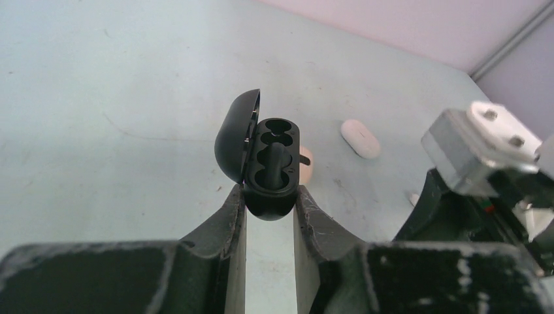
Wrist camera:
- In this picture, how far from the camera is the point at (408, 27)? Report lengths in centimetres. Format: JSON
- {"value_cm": 69.6}
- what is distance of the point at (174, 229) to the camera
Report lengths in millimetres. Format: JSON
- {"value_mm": 246}
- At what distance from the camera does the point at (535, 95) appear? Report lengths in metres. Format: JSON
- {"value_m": 0.713}
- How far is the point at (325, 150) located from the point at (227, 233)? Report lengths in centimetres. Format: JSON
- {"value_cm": 31.0}
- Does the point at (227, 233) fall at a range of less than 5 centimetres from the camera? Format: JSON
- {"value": false}
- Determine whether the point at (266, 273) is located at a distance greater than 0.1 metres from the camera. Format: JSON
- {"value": true}
